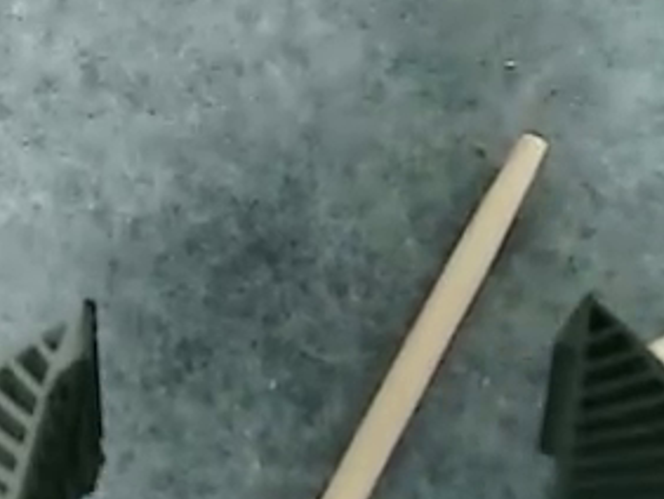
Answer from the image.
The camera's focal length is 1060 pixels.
Locate a single chopstick with one point.
(399,401)
Tell me the distance from the viewpoint to the surface at (283,111). Measure in centimetres. Just the number.
15.7
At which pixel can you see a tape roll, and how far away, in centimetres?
Not visible.
